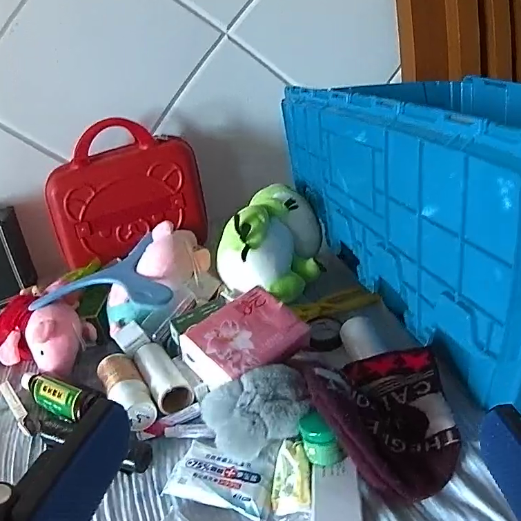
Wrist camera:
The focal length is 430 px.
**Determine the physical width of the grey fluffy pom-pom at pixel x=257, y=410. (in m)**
0.068

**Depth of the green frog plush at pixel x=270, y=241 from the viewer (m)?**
0.547

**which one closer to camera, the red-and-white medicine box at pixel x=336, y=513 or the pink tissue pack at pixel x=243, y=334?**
red-and-white medicine box

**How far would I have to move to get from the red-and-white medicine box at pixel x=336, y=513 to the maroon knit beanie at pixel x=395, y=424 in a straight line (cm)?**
12.1

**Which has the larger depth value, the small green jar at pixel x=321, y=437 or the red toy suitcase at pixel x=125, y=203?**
red toy suitcase

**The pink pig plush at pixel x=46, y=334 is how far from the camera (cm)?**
49.7

